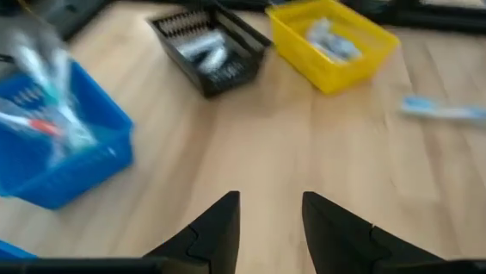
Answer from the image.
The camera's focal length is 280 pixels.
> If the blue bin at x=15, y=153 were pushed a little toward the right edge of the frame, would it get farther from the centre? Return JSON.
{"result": "no"}
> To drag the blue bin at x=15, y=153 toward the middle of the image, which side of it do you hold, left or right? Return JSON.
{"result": "right"}
